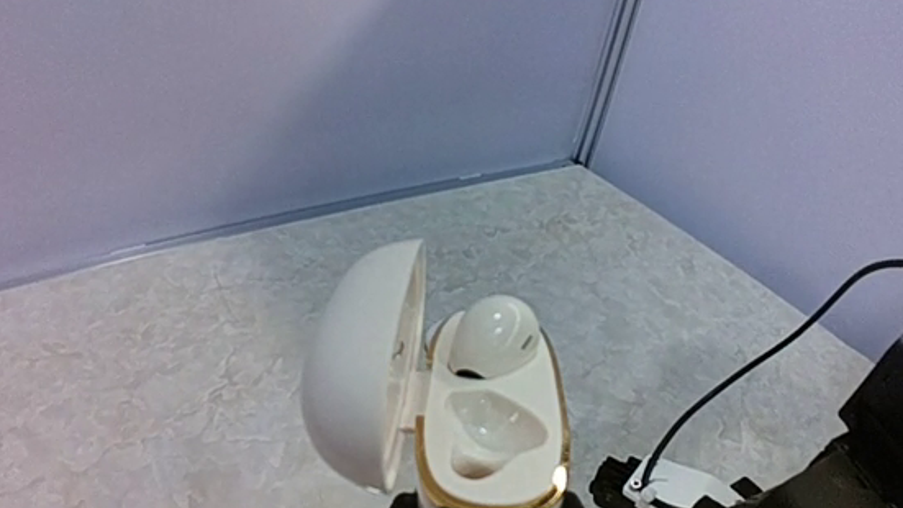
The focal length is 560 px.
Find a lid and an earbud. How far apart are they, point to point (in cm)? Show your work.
Lid: at (366, 351), depth: about 7.5 cm
Earbud: at (497, 331), depth: about 9.0 cm
Gap in the image plane: about 1.8 cm
Depth gap = 9.0 - 7.5 = 1.5 cm
Total distance = sqrt(gap in the image plane^2 + depth gap^2) = sqrt(1.8^2 + 1.5^2) = 2.3 cm
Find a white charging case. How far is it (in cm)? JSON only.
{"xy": [490, 435], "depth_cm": 7.8}
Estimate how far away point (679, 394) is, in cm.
54.6
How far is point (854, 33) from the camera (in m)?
0.65
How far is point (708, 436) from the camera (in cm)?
49.8
